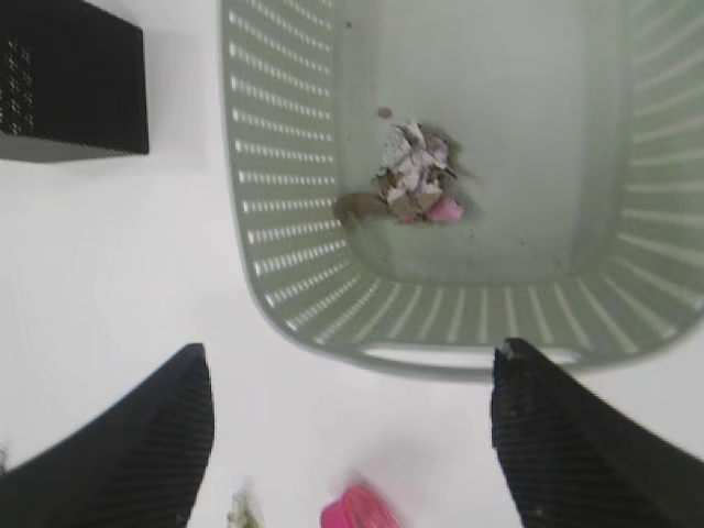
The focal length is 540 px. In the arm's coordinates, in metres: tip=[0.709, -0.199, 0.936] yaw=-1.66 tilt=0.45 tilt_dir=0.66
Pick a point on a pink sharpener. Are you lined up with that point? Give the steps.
Pink sharpener: pixel (364, 510)
Spot straight below the gripper: (436, 268)
Offset right in the picture ≈ -0.030 m
Offset up in the picture ≈ -0.115 m
Picture right, in the arm's axes = (cos(yaw), sin(yaw)) = (cos(-1.66), sin(-1.66)) = (-0.089, -0.996)
Picture up, in the arm's axes = (-sin(yaw), cos(yaw)) = (0.996, -0.089)
Move = offset right · picture right + offset up · picture up = -0.030 · (-0.089, -0.996) + (-0.115) · (0.996, -0.089) = (-0.112, 0.040) m
New position = tip + move = (0.709, -0.199) + (-0.112, 0.040) = (0.597, -0.159) m
Distance to move = √((-0.112)² + 0.040²) = 0.119 m
Lined up (within 0.02 m)? 0.119 ≥ 0.02, so no
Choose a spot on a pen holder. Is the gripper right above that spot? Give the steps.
Pen holder: pixel (66, 78)
Spot straight below the gripper: (436, 268)
Offset right in the picture ≈ -0.158 m
Offset up in the picture ≈ 0.085 m
Picture right, in the arm's axes = (cos(yaw), sin(yaw)) = (cos(-1.66), sin(-1.66)) = (-0.089, -0.996)
Picture up, in the arm's axes = (-sin(yaw), cos(yaw)) = (0.996, -0.089)
Move = offset right · picture right + offset up · picture up = -0.158 · (-0.089, -0.996) + 0.085 · (0.996, -0.089) = (0.099, 0.150) m
New position = tip + move = (0.709, -0.199) + (0.099, 0.150) = (0.808, -0.049) m
Distance to move = √(0.099² + 0.150²) = 0.180 m
Lined up (within 0.02 m)? 0.180 ≥ 0.02, so no
